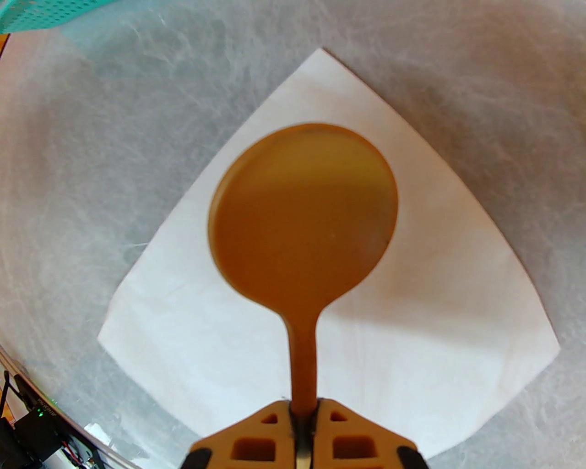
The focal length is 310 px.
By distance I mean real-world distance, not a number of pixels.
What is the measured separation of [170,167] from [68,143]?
104mm

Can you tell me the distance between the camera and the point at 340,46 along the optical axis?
0.372ft

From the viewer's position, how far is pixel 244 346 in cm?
14.7

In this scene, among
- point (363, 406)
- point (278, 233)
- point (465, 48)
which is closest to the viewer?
point (278, 233)

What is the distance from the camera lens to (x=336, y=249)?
3.02 inches

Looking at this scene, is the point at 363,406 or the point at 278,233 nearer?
the point at 278,233

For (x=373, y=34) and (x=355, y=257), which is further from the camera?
(x=373, y=34)

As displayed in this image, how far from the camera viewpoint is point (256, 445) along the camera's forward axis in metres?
0.068

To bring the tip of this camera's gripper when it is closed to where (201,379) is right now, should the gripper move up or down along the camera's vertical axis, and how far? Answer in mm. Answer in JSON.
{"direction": "down", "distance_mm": 24}

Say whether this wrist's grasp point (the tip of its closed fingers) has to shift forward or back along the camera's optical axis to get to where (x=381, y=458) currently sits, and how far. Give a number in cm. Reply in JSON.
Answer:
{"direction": "back", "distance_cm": 3.3}

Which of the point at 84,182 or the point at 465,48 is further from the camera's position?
the point at 84,182

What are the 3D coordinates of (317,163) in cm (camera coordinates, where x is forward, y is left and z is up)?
(7.2, -0.5, 2.1)

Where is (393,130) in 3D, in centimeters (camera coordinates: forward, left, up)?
(11.6, -4.0, 5.0)

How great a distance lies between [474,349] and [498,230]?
5.7 centimetres

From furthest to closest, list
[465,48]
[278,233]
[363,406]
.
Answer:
[363,406]
[465,48]
[278,233]

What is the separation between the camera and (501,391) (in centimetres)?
12.3

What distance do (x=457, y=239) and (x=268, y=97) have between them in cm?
10.3

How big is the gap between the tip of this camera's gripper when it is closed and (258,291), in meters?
0.043

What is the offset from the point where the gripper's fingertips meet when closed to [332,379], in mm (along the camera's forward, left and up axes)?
(51, -15, -13)

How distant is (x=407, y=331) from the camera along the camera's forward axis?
12.9cm

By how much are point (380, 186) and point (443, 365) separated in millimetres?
101

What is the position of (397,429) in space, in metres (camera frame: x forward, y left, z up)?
(0.139, -0.054, -0.096)

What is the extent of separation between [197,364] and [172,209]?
8.5 cm

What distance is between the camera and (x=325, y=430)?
6.9 centimetres

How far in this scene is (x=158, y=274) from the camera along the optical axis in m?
0.152

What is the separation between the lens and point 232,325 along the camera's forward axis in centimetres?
14.7

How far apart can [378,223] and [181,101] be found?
12.1 centimetres
